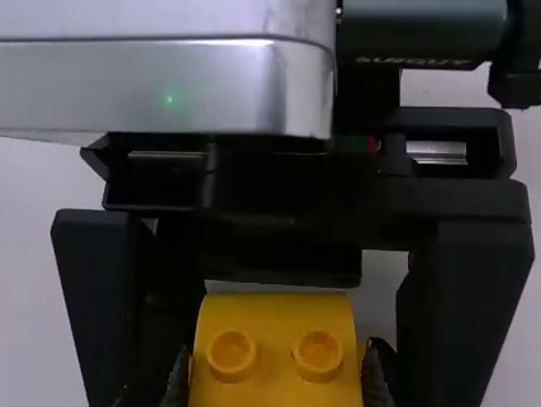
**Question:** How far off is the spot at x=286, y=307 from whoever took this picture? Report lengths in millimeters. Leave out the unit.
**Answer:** 100

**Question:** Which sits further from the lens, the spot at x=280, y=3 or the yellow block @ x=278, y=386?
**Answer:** yellow block @ x=278, y=386

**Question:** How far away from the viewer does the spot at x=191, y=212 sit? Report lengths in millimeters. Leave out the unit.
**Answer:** 118

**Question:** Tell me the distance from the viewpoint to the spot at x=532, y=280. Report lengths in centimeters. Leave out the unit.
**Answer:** 17.4

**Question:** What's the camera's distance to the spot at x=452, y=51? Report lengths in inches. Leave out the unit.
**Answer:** 2.6

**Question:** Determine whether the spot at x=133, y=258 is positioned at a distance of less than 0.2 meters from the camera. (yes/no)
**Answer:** yes

